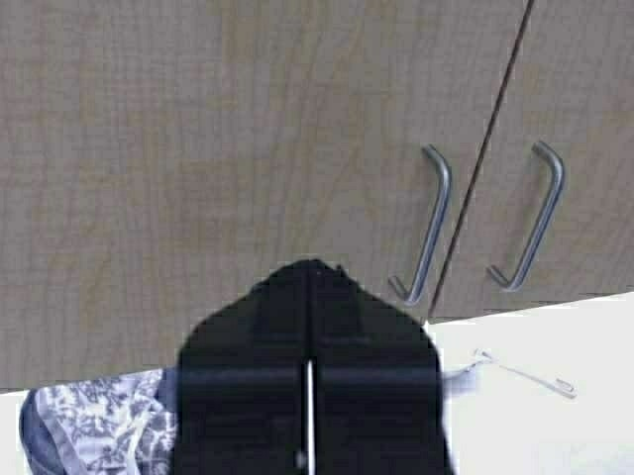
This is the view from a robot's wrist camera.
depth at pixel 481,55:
34.2cm.
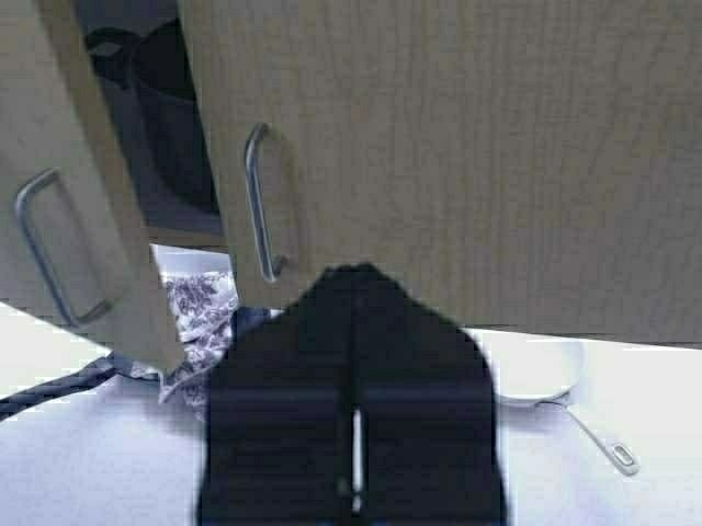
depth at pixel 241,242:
45.5cm.
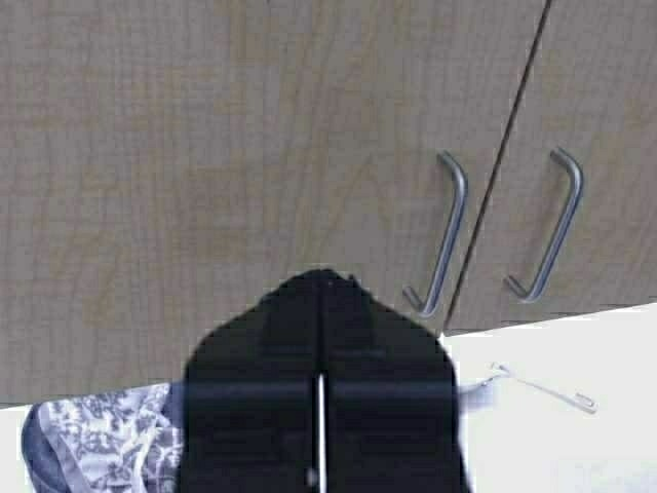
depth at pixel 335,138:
34.6cm.
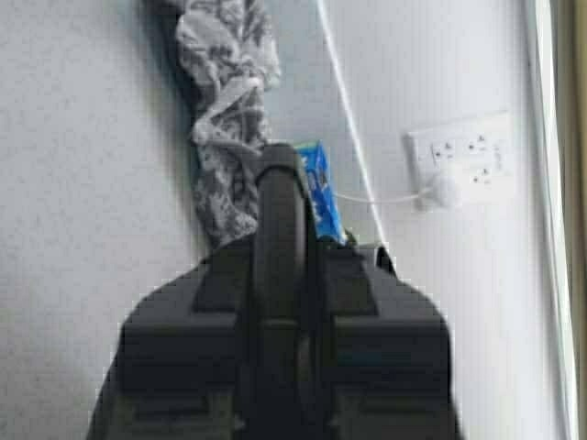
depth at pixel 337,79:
63.3cm.
